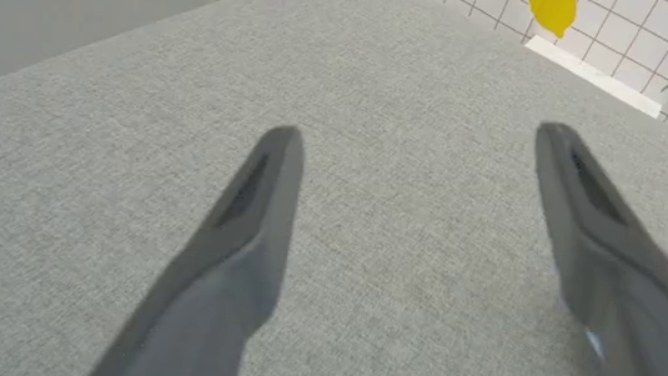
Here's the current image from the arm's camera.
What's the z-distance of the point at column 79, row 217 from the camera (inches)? 9.7 in
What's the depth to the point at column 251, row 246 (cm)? 9.5 cm
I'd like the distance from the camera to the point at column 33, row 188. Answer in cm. 25.5 cm
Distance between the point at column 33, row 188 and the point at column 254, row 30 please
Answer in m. 0.168 m
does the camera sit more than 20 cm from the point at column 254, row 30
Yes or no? Yes
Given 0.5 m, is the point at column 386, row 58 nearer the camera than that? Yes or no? Yes
